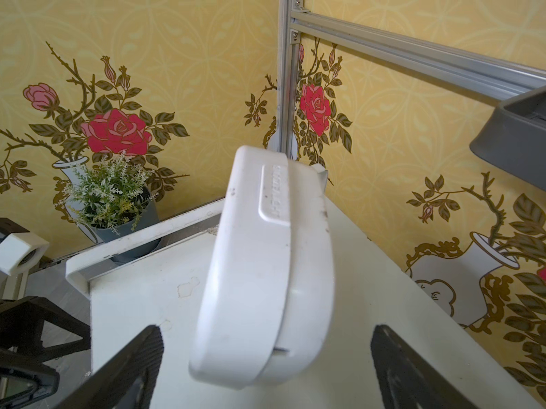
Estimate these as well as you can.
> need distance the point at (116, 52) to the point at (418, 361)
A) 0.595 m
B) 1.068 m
A) 0.595 m
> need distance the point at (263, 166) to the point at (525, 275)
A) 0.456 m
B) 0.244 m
A) 0.456 m
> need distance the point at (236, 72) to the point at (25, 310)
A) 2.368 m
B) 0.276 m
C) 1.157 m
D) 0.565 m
D) 0.565 m
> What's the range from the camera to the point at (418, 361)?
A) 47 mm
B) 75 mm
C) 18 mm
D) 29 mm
B) 75 mm
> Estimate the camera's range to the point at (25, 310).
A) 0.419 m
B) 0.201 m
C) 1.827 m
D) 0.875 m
B) 0.201 m
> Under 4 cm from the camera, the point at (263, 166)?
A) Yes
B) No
B) No
